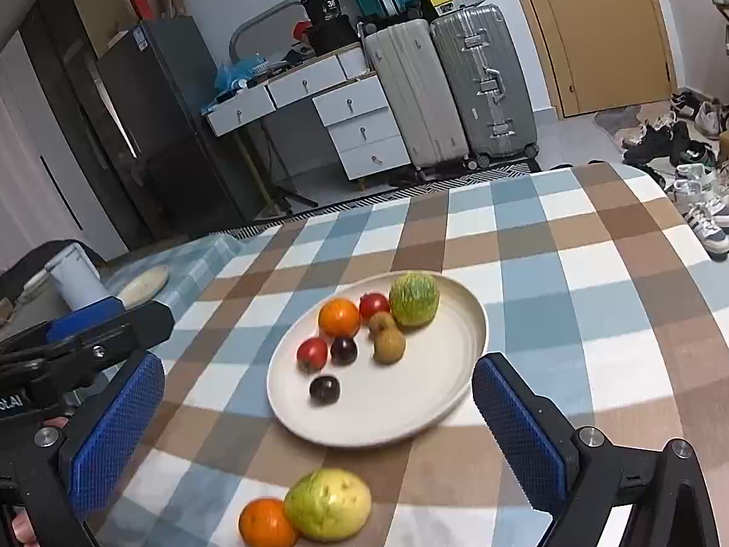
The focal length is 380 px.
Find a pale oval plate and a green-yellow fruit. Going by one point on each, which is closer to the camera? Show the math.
Pale oval plate: at (384, 402), depth ≈ 27.8 cm
Green-yellow fruit: at (415, 298), depth ≈ 31.5 cm
Compare the depths: 27.8 < 31.5
Answer: pale oval plate
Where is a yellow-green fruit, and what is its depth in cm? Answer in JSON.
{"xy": [329, 502], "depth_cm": 18.1}
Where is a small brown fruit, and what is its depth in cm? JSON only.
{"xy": [391, 344], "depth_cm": 30.2}
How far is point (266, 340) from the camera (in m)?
0.422
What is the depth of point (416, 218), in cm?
52.4
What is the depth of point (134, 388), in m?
0.089
